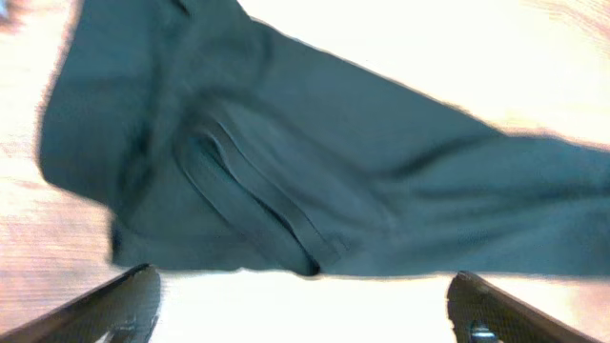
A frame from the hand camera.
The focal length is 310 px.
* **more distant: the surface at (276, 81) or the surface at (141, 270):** the surface at (276, 81)
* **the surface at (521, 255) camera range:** 34.1 cm
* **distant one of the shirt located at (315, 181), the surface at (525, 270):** the surface at (525, 270)
